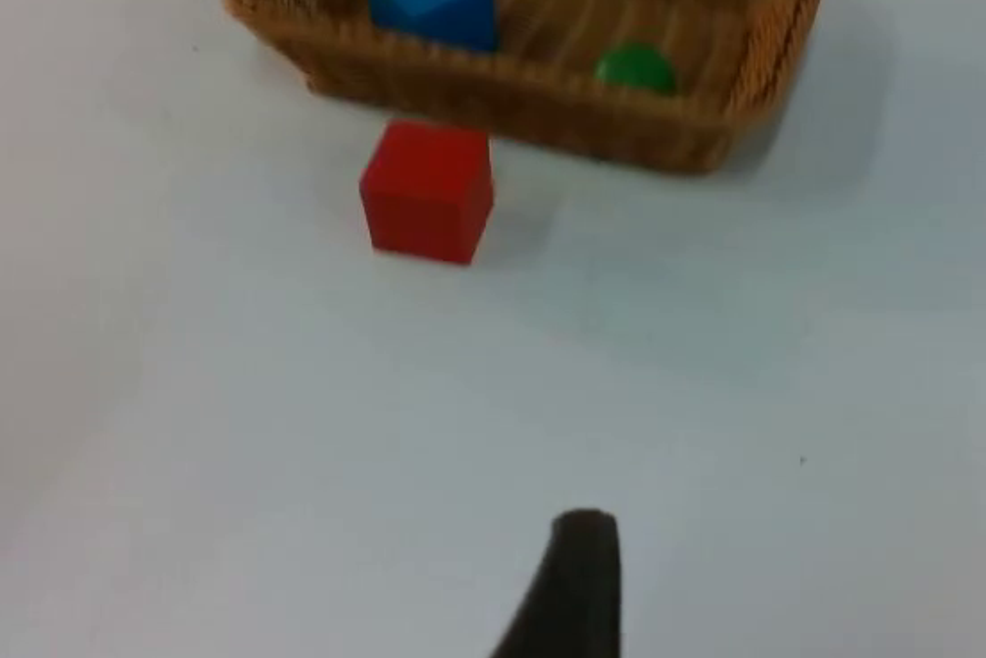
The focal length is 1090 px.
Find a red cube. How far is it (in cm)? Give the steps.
Location: (426, 190)
Endpoints: (417, 257), (435, 126)
Size in pixels = sqrt((435 - 417)**2 + (257 - 126)**2) = 132 px
True size ~ 6.3 cm
Distance = focal length * true size / size in pixels = 1090 * 6.3 / 132 = 52.0 cm
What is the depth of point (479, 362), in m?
0.50
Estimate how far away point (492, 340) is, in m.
0.50
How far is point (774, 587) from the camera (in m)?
0.43
